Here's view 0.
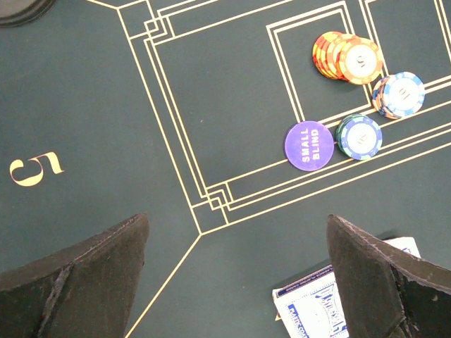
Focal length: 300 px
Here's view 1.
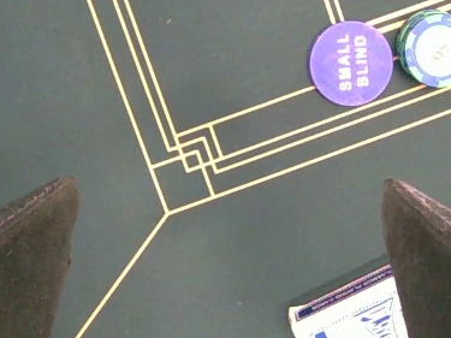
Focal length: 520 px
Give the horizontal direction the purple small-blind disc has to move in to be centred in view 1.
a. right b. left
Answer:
b.
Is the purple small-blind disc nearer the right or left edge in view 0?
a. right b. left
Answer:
a.
